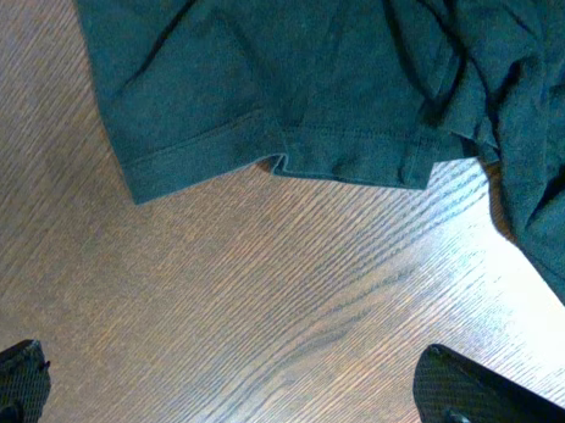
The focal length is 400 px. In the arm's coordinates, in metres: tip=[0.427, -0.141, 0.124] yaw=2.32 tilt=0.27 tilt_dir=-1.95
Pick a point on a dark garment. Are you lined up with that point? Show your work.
Dark garment: pixel (358, 90)
Going straight down, the gripper lands at: (258, 237)
Offset right in the picture ≈ 0.047 m
Offset up in the picture ≈ 0.077 m
Picture right, in the arm's axes = (cos(yaw), sin(yaw)) = (cos(2.32), sin(2.32)) = (-0.681, 0.732)
Picture up, in the arm's axes = (-sin(yaw), cos(yaw)) = (-0.732, -0.681)
Move = offset right * picture right + offset up * picture up = 0.047 * (-0.681, 0.732) + 0.077 * (-0.732, -0.681) = (-0.088, -0.018) m
Target = tip + move = (0.427, -0.141) + (-0.088, -0.018) = (0.339, -0.159) m
Length of the move = sqrt((-0.088)^2 + (-0.018)^2) = 0.090 m
Lined up (within 0.02 m)? 0.090 >= 0.02, so no
